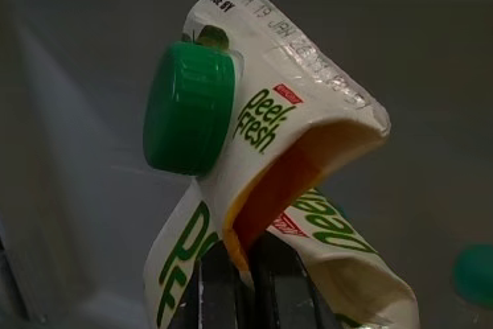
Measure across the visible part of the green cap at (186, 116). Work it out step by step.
Physical size ≈ 2.5 cm
Endpoints: (176, 173), (201, 45)
Apparent size = √((201 - 176)² + (173 - 45)²) = 130 px
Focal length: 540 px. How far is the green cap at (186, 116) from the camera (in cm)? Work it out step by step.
Depth = focal length · physical size / apparent size = 540 · 2.5 / 130 = 10.4 cm
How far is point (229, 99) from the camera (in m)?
0.098
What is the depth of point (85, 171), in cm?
42.7
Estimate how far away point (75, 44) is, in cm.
36.8
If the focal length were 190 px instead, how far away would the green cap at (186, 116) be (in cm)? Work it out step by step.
Depth = focal length · physical size / apparent size = 190 · 2.5 / 130 = 3.7 cm
